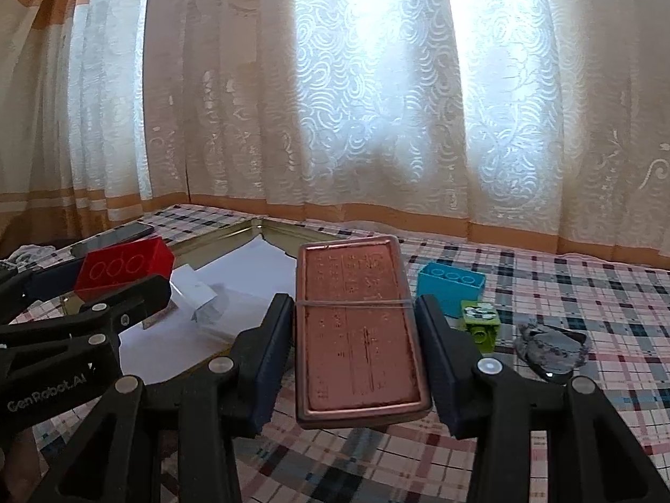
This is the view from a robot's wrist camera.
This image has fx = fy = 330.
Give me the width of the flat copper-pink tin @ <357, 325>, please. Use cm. That'd be about 4.0 cm.
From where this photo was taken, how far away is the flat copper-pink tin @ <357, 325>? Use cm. Approximately 10.5 cm.
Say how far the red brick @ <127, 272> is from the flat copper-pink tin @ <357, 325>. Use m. They're about 0.132 m apart.
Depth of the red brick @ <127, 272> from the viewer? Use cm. Maybe 14.8 cm.
